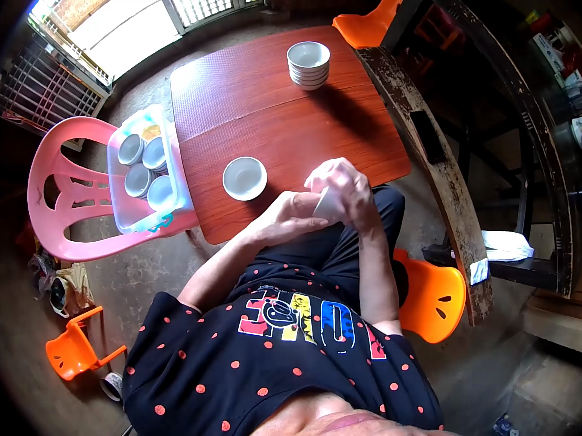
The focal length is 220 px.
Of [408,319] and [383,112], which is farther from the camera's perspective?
[408,319]

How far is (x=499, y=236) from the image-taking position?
0.55 meters

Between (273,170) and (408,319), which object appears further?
(408,319)

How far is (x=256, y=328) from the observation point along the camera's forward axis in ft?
0.81

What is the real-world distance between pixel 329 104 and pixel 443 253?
0.86m

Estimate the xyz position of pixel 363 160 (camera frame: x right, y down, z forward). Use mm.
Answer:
(184, -149, 543)

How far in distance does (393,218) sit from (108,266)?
1.56 m

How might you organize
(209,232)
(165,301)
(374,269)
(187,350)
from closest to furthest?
(187,350) < (165,301) < (374,269) < (209,232)

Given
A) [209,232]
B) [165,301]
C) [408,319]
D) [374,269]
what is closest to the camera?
[165,301]

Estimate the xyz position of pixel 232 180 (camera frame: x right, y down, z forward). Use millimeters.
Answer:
(-136, -88, 506)

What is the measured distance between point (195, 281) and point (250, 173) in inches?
11.07

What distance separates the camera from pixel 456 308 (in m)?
0.56

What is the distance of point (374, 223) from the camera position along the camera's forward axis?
0.33 meters

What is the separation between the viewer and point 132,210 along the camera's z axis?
1.808 ft

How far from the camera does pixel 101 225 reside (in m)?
1.08

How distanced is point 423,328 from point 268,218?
2.387ft

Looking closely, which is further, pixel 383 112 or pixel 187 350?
pixel 383 112

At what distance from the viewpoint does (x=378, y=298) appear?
363 millimetres

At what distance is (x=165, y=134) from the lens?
0.49m

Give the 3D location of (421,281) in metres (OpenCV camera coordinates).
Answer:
(0.496, 0.248, 0.731)

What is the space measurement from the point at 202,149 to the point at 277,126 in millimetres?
209

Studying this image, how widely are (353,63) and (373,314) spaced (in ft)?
2.25

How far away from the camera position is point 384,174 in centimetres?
54.7
